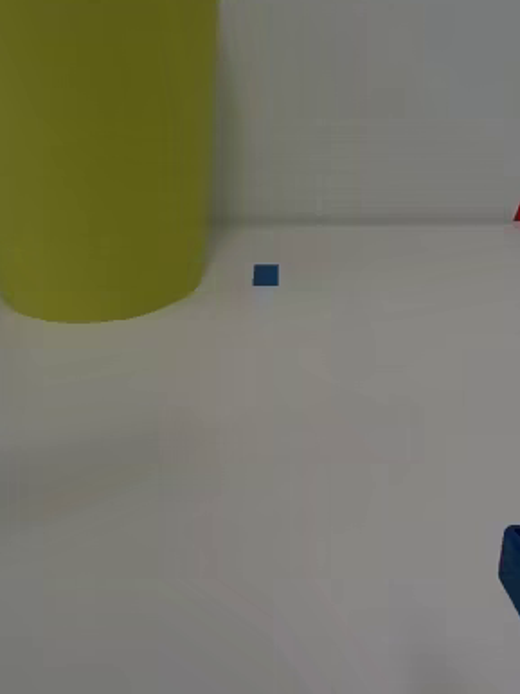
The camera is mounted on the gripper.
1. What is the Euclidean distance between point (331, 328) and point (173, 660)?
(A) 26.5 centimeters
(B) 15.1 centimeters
(A)
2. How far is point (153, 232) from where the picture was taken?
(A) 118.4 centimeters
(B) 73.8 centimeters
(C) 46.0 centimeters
(C)
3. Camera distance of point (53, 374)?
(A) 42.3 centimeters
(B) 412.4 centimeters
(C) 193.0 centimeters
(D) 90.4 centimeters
(A)
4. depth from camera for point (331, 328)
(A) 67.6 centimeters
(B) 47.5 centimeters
(B)
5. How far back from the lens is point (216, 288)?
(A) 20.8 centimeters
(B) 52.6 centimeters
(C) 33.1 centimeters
(B)
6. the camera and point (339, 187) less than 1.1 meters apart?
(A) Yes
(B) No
(A)
